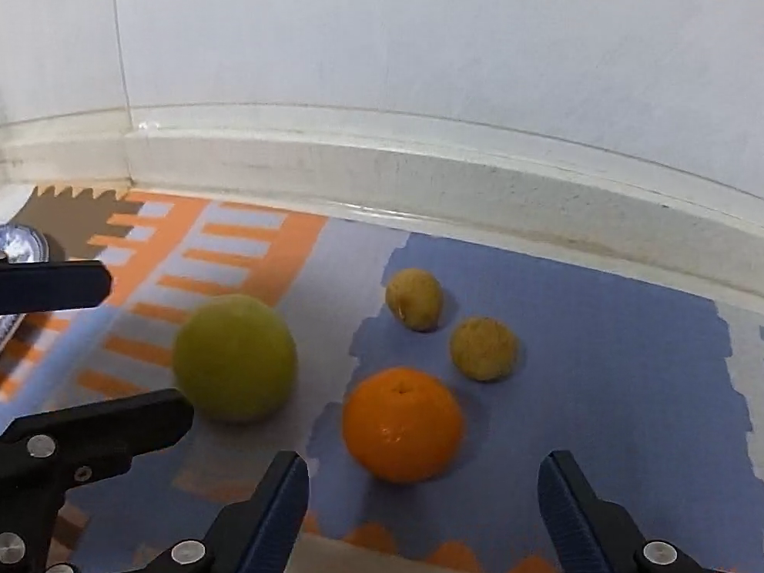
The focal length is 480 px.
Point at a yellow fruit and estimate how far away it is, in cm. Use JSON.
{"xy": [482, 345], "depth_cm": 18.5}
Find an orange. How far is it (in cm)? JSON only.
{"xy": [400, 418], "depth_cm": 14.6}
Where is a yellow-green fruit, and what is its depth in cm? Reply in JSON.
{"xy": [233, 352], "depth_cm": 15.2}
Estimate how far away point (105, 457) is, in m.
0.092
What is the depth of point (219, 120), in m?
0.283
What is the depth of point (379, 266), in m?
0.247
